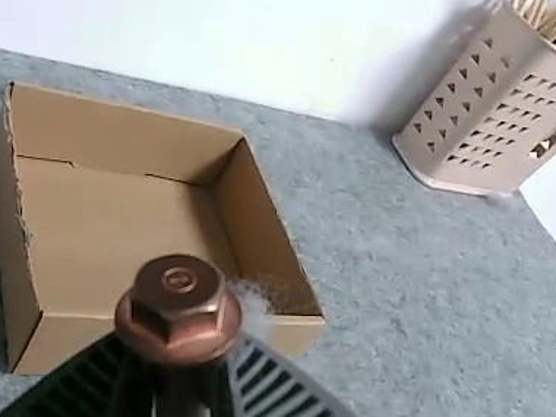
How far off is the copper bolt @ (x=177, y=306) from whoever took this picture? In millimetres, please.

Estimated at 104 mm.

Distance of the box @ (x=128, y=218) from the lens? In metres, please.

Its depth is about 0.39 m.

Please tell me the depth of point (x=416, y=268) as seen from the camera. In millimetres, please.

I'd say 524 mm.

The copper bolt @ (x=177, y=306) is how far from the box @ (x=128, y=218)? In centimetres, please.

30 cm

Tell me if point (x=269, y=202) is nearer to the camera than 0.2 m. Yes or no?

no

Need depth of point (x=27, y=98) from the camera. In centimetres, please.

Roughly 35 cm from the viewpoint.

